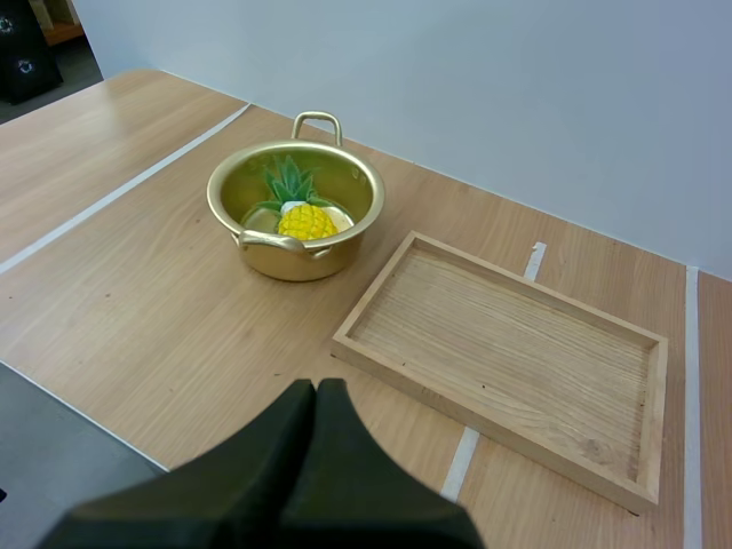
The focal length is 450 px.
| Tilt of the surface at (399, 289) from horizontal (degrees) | 1 degree |
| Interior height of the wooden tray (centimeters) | 1.6 centimeters |
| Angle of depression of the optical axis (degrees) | 48 degrees |
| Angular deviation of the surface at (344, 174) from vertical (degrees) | 12 degrees |
